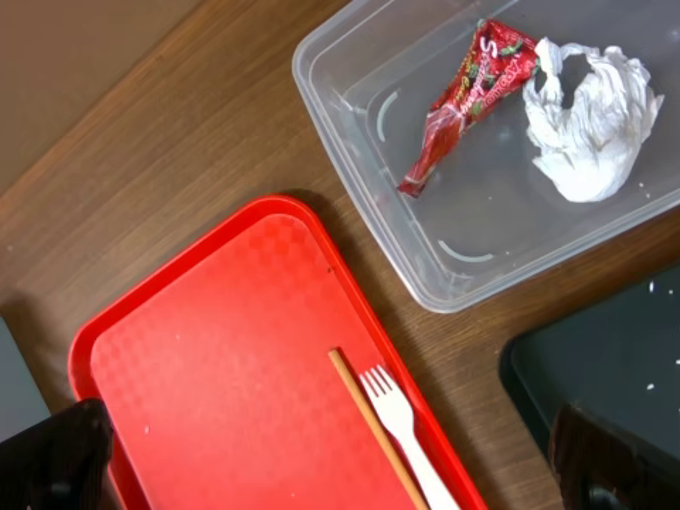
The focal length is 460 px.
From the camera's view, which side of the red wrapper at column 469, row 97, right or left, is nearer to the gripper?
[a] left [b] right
a
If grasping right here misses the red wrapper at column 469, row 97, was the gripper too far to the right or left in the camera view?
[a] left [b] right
a
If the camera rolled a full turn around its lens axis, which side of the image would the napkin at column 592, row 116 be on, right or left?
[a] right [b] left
a
